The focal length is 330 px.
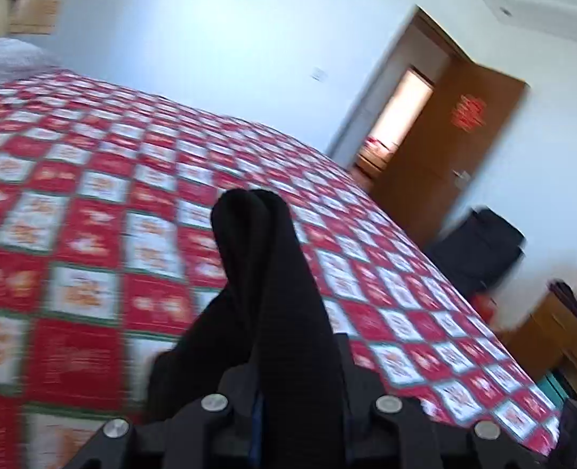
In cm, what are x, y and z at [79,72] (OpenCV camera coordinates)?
(-144.2, -114.3, 170.7)

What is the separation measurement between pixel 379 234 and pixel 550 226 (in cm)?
184.1

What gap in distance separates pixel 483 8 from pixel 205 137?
3212mm

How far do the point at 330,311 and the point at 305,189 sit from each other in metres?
0.575

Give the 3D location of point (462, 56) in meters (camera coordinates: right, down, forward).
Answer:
(1.676, -1.805, 2.547)

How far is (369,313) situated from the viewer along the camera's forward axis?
57.2 cm

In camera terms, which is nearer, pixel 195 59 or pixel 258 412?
pixel 258 412

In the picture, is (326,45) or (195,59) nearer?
(195,59)

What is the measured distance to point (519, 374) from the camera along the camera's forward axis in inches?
22.31

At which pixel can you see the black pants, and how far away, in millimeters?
(270, 300), 99 millimeters

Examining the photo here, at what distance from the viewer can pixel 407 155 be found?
3.045m

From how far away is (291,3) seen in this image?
76.94 inches

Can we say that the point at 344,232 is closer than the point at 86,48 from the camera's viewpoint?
Yes

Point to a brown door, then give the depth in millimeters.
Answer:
(462,151), 2501 millimeters

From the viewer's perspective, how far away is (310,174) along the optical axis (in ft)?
3.961

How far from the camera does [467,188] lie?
96.87 inches

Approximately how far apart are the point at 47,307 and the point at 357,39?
8.853 ft

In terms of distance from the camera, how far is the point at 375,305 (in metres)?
0.615

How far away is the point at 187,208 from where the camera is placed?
23.36 inches
